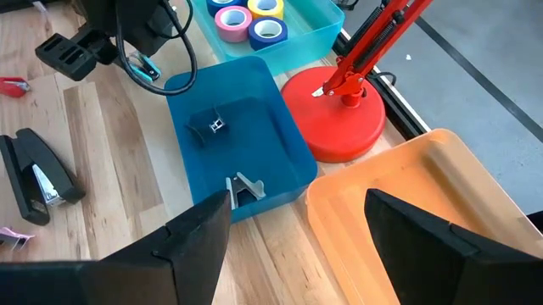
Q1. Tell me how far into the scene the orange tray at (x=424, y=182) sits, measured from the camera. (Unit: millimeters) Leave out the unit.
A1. 338

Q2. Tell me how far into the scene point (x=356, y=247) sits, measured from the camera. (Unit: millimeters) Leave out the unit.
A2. 305

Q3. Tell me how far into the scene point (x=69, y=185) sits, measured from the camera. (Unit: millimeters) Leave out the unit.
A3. 304

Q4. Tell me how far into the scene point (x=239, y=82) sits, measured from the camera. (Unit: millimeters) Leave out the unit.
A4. 377

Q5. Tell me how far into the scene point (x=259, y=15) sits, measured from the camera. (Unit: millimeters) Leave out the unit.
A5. 453

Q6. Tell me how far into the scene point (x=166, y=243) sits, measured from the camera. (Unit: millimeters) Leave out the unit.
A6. 64

